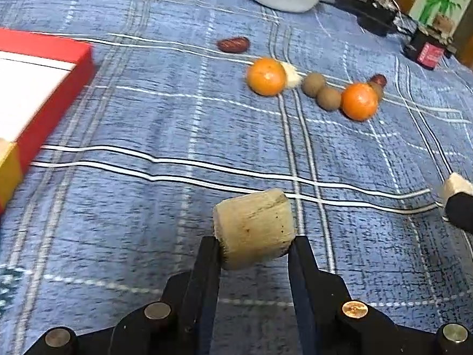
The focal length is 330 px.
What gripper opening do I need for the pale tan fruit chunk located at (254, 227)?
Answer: My estimate is 2.8 cm.
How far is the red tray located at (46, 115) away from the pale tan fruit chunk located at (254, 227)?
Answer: ~15.2 cm
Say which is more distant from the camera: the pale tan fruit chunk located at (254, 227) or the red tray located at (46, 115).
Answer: The red tray, by depth.
